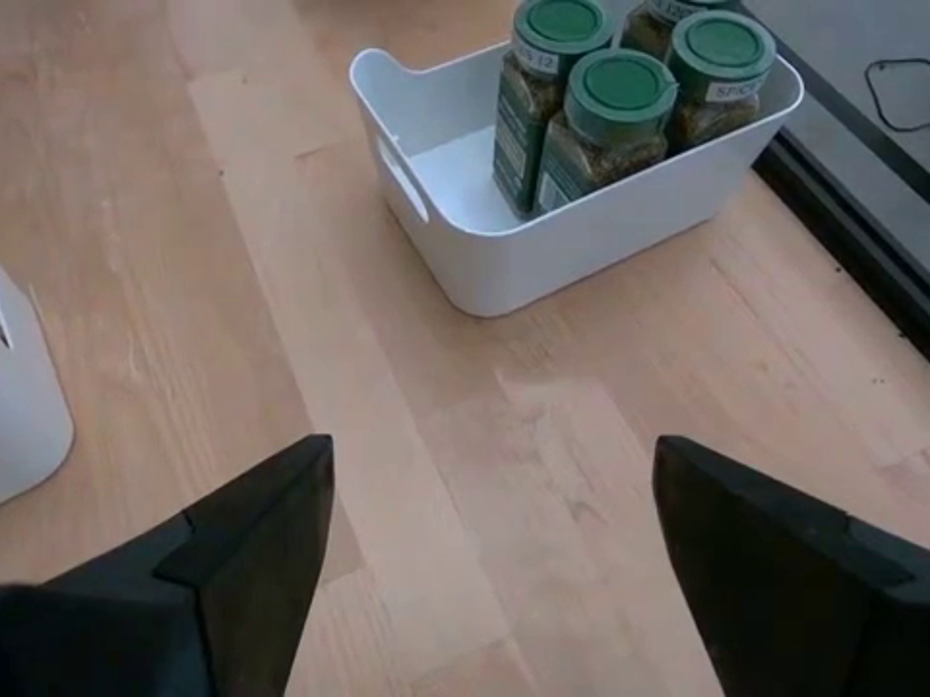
**Question:** Please report the distance between the fingertips and the white bin at <2, 436>. Answer in centimeters. Format: JSON
**Answer:** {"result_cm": 23.9}

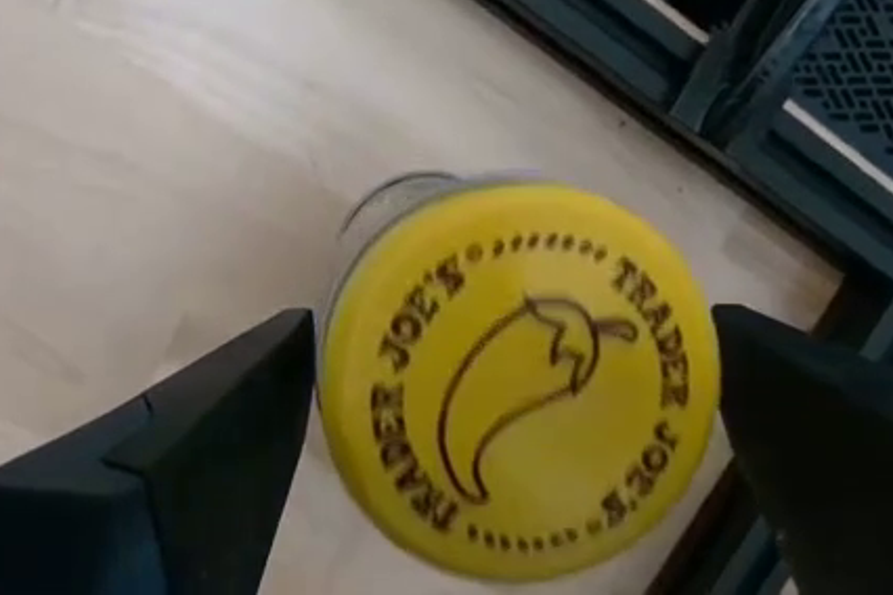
**Question:** Please report the distance between the fingertips and the yellow-lidded jar. Answer in centimeters. Format: JSON
**Answer:** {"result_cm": 3.0}

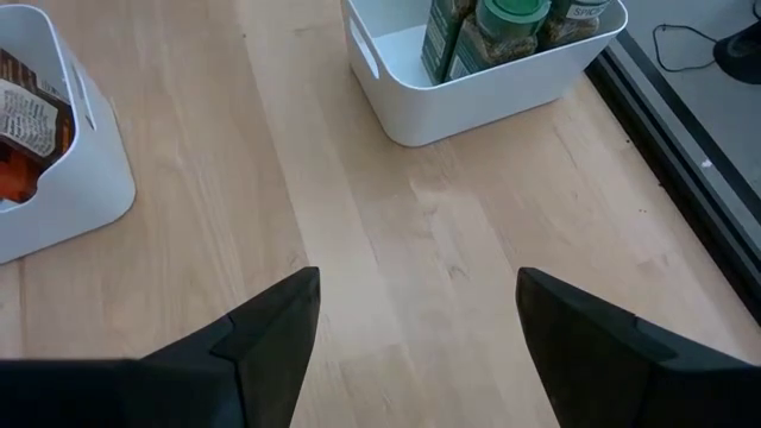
**Question:** Please report the distance between the fingertips and the white bin at <426, 112>. Answer in centimeters. Format: JSON
**Answer:** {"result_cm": 18.7}

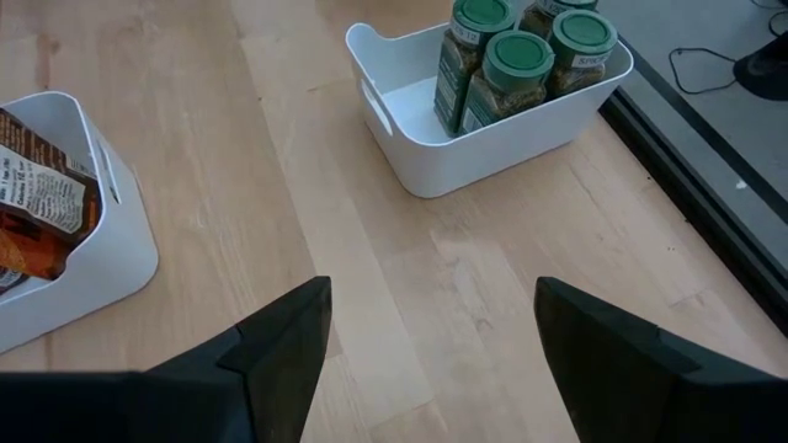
**Question:** Please report the distance between the fingertips and the white bin at <438, 164>. Answer in centimeters. Format: JSON
**Answer:** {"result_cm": 18.3}

